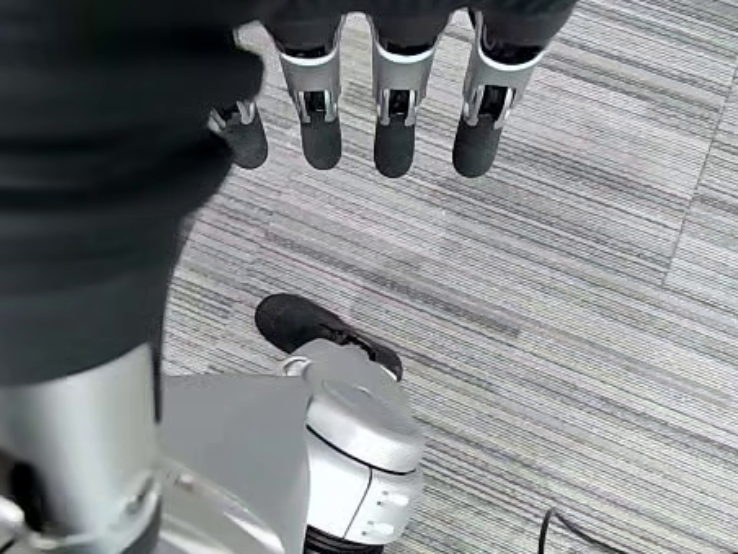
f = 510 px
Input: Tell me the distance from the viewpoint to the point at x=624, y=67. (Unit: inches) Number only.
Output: 24.2
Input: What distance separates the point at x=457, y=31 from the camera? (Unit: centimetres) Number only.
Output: 62.9
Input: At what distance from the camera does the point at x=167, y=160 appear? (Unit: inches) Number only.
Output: 2.4
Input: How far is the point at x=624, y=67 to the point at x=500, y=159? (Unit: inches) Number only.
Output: 7.1
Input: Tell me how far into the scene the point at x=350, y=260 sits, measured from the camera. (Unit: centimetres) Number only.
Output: 59.5
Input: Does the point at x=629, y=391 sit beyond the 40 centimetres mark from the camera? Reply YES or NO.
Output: YES
